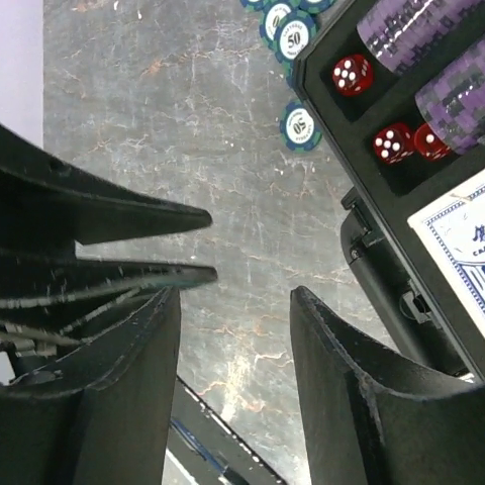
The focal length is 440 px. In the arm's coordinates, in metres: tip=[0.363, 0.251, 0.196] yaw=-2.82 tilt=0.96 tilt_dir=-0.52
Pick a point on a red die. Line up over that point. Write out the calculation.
Red die: at (391, 141)
Going straight down, the gripper lands at: (400, 235)
Offset right in the image ≈ -0.011 m
Offset up in the image ≈ 0.051 m
Image right, in the arm's axes = (cos(yaw), sin(yaw)) = (cos(-2.82), sin(-2.82)) = (-0.949, -0.316)
Image up, in the arm's axes = (-sin(yaw), cos(yaw)) = (0.316, -0.949)
Move = offset right × image right + offset up × image up = -0.011 × (-0.949, -0.316) + 0.051 × (0.316, -0.949) = (0.027, -0.045) m
Goal = tip + move = (0.363, 0.251) + (0.027, -0.045) = (0.390, 0.206) m
Distance to move = √(0.027² + (-0.045)²) = 0.052 m
Lined up already (within 0.02 m)? 0.052 ≥ 0.02, so no
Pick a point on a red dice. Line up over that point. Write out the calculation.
Red dice: at (353, 70)
Going straight down, the gripper lands at: (400, 235)
Offset right in the image ≈ -0.038 m
Offset up in the image ≈ 0.092 m
Image right, in the arm's axes = (cos(yaw), sin(yaw)) = (cos(-2.82), sin(-2.82)) = (-0.949, -0.316)
Image up, in the arm's axes = (-sin(yaw), cos(yaw)) = (0.316, -0.949)
Move = offset right × image right + offset up × image up = -0.038 × (-0.949, -0.316) + 0.092 × (0.316, -0.949) = (0.065, -0.075) m
Goal = tip + move = (0.363, 0.251) + (0.065, -0.075) = (0.428, 0.176) m
Distance to move = √(0.065² + (-0.075)²) = 0.099 m
Lined up already (within 0.02 m)? 0.099 ≥ 0.02, so no
